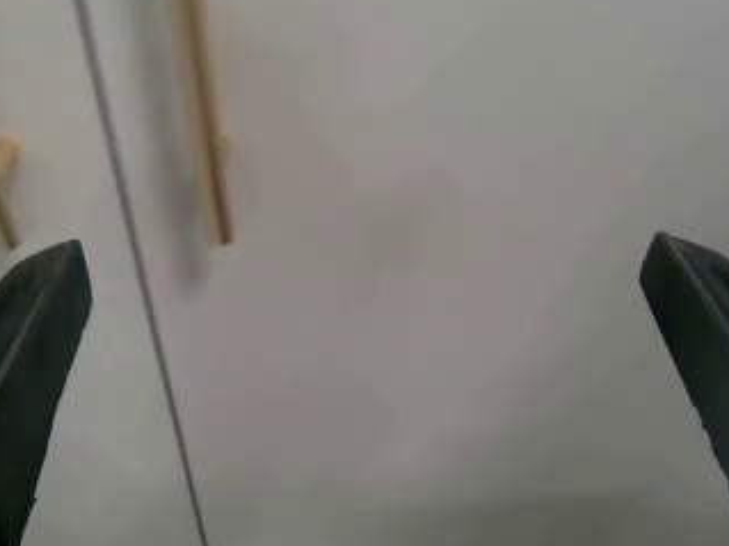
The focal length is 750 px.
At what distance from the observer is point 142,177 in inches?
10.77

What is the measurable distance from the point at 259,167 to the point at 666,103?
0.503 ft

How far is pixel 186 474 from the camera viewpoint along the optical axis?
1.318ft

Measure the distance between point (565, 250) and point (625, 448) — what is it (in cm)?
16.8

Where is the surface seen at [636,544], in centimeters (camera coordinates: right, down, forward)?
(18.7, 18.7, 51.4)

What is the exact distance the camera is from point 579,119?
0.931ft

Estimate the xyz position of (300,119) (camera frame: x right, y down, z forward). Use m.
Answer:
(-0.023, -0.055, 0.268)

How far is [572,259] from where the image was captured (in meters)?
0.330

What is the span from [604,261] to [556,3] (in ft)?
0.407

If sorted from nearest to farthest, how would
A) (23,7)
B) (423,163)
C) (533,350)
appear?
1. (23,7)
2. (423,163)
3. (533,350)

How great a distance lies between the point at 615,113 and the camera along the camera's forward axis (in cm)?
28.4

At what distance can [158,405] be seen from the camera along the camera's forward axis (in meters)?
0.361

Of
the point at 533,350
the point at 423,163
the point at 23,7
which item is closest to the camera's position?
the point at 23,7

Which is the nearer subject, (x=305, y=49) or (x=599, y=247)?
(x=305, y=49)

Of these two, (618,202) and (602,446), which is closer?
(618,202)

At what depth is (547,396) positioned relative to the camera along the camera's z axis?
0.391 m

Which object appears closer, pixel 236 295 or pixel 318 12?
pixel 318 12

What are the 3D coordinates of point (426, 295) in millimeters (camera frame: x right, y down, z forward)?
(27, 10, 333)

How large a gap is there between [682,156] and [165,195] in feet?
0.664

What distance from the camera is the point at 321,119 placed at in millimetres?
269

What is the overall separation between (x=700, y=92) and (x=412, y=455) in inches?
9.25

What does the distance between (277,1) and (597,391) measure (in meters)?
0.263

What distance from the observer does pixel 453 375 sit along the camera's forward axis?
0.371 metres
